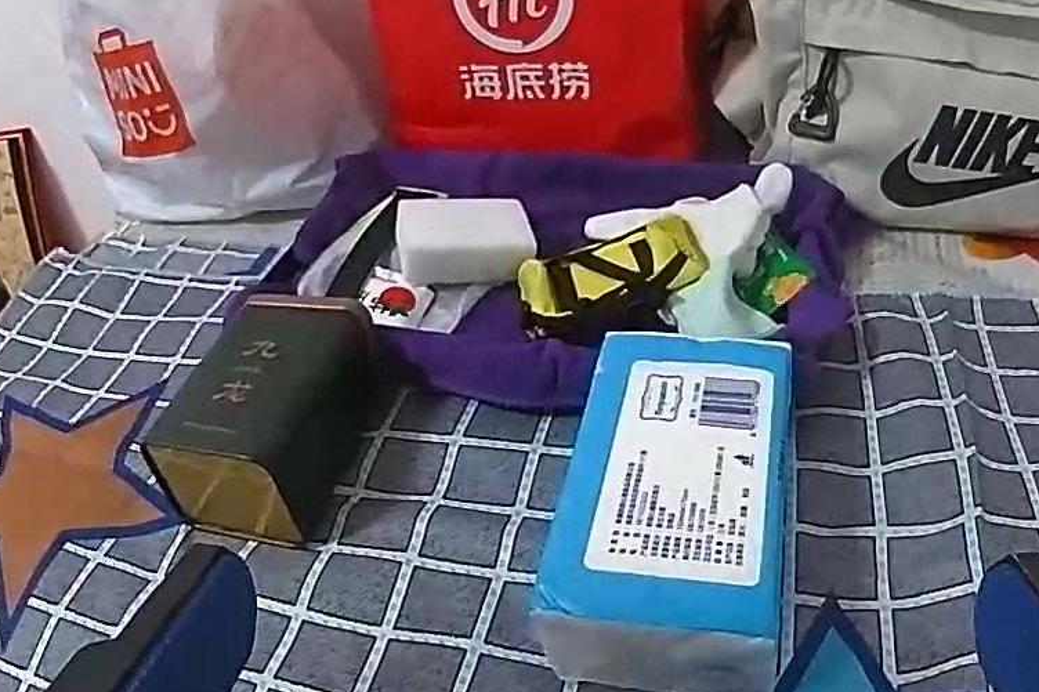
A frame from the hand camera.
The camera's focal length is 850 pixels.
Question: With x counting up from the image's left edge, would assigning the pale sponge block at x=449, y=239's x to the blue tissue pack at x=665, y=557 by mistake give an x that is too small or too large?
[a] too small
[b] too large
Answer: [a]

Question: If a gripper is opened to exactly fit the grey fabric waist bag at x=956, y=90 and then used on the blue tissue pack at x=665, y=557, would the opening be too narrow or too wide?
[a] too wide
[b] too narrow
Answer: [a]

Question: Is a small cleared corner of the counter enough for the grey fabric waist bag at x=956, y=90 if it's enough for the blue tissue pack at x=665, y=557?
[a] yes
[b] no
Answer: [b]

Question: Going left to right through the image, is the blue tissue pack at x=665, y=557 the first of the pale sponge block at x=449, y=239 and the blue tissue pack at x=665, y=557 you would count?
[a] yes
[b] no
Answer: [b]

Question: Say the grey fabric waist bag at x=956, y=90 is blown rightward. Does it drift toward the edge or the middle of the image?
[a] the edge
[b] the middle
Answer: [a]

Question: If the arm drove the camera straight at either of the blue tissue pack at x=665, y=557 or the pale sponge block at x=449, y=239 at the same speed, which would leave more time to stop before impact?
[a] the blue tissue pack
[b] the pale sponge block
Answer: [b]

